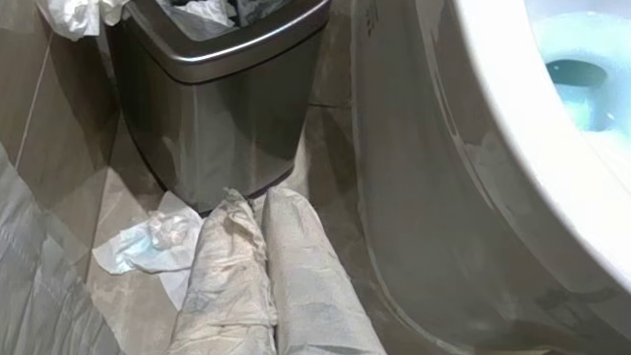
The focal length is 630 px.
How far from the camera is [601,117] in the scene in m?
0.661

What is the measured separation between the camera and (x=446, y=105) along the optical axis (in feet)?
1.541

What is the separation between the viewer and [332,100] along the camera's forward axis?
928mm

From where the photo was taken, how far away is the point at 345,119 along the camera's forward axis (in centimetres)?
91.7

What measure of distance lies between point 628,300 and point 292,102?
0.388m

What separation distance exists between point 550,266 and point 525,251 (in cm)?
4.4

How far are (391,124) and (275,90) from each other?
15.2cm

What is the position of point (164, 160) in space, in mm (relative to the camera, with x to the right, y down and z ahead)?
(-174, -21, 719)

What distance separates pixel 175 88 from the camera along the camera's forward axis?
57.4 cm

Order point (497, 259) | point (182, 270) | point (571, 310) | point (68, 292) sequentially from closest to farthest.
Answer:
point (68, 292) < point (571, 310) < point (497, 259) < point (182, 270)

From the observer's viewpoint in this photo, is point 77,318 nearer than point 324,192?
Yes

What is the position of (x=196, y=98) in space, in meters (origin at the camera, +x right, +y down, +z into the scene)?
(-0.109, -0.074, 0.583)

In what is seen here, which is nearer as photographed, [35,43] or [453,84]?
[453,84]

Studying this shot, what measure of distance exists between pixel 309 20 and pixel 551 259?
0.981 ft

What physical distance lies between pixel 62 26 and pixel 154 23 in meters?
0.081

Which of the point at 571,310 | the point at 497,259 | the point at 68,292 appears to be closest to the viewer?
the point at 68,292

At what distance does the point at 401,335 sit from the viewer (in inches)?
29.89

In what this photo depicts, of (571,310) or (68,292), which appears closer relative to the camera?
(68,292)

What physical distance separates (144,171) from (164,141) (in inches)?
6.48

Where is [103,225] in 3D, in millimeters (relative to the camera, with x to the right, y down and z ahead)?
(-272, 60, 780)

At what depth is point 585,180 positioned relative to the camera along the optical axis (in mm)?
385

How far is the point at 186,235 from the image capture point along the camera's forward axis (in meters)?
0.771

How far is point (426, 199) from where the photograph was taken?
63.6cm
